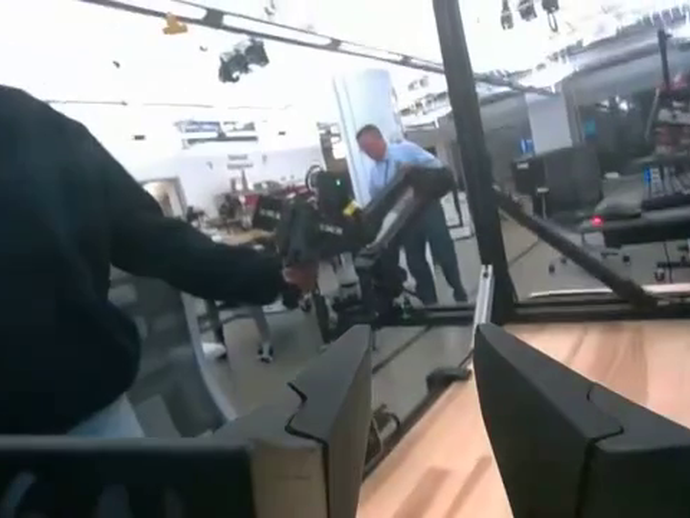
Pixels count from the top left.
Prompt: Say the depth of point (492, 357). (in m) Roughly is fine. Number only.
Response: 0.1

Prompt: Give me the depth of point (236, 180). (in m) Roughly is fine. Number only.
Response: 4.5

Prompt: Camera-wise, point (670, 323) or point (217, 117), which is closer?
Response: point (670, 323)

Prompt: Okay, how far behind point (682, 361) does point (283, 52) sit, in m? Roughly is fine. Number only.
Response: 3.7

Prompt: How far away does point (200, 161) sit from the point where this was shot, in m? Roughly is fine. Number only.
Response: 4.4

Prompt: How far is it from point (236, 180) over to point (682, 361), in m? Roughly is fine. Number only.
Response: 4.3

